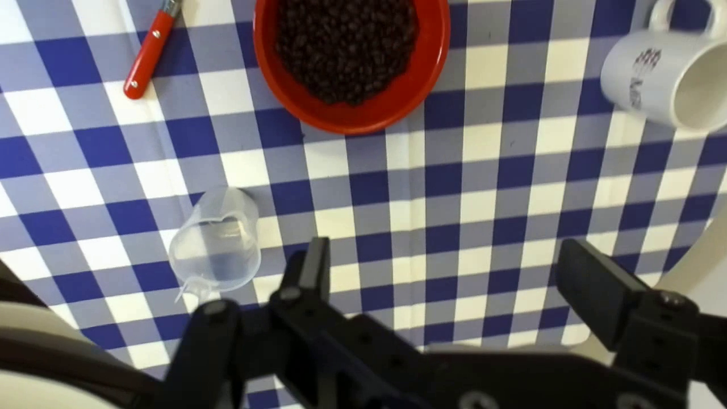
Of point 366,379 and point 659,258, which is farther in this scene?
point 659,258

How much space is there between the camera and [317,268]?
0.132 meters

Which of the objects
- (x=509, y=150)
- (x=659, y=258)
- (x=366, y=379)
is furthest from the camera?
(x=659, y=258)

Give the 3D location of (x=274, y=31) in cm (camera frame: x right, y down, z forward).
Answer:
(-7.7, -15.0, 36.1)

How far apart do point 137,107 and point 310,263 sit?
1.148ft

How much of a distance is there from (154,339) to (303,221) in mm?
256

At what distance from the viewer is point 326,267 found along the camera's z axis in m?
0.143

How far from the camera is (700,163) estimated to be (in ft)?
1.756

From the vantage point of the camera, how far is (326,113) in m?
0.394

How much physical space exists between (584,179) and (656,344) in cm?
48.3

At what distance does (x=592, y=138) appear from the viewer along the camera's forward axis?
0.494 m

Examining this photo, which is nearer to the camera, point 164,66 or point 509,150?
point 164,66

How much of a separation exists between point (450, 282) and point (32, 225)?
0.491 metres

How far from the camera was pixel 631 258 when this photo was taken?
1.963 ft

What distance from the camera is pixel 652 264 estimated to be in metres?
0.611

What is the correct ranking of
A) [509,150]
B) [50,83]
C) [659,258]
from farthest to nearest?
[659,258]
[509,150]
[50,83]

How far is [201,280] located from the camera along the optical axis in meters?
0.487

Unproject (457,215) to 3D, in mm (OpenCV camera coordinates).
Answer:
(116, 12, 516)

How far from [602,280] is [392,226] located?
0.382 metres

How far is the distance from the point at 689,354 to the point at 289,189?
40.9 centimetres

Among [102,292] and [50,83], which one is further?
[102,292]

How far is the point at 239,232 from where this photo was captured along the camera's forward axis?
0.481 meters

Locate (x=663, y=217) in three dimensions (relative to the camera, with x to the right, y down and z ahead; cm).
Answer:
(41.0, 1.7, 57.1)
